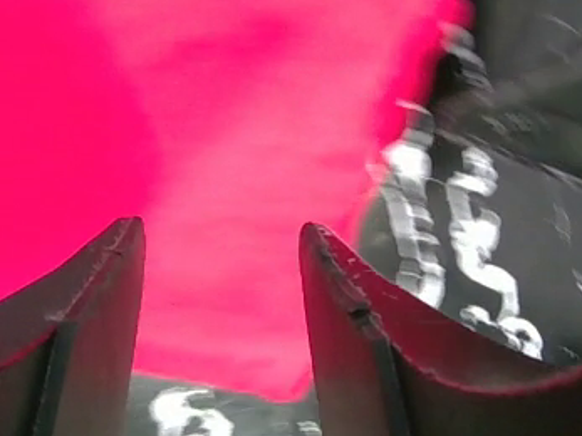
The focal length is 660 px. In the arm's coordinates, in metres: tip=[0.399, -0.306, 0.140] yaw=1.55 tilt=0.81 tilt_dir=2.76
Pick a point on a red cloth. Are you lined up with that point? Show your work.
Red cloth: at (69, 0)
Spot straight below the gripper: (129, 178)
Gap right in the image ≈ -0.021 m
Gap up in the image ≈ 0.063 m
Image right, in the arm's axes = (cos(yaw), sin(yaw)) = (cos(1.55), sin(1.55)) = (0.021, 1.000)
Image up, in the arm's axes = (-sin(yaw), cos(yaw)) = (-1.000, 0.021)
Move = gap right × image right + gap up × image up = -0.021 × (0.021, 1.000) + 0.063 × (-1.000, 0.021) = (-0.063, -0.020) m
Goal = tip + move = (0.399, -0.306) + (-0.063, -0.020) = (0.336, -0.326) m
Distance to move = √((-0.063)² + (-0.020)²) = 0.066 m
Lined up (within 0.02 m)? 0.066 ≥ 0.02, so no
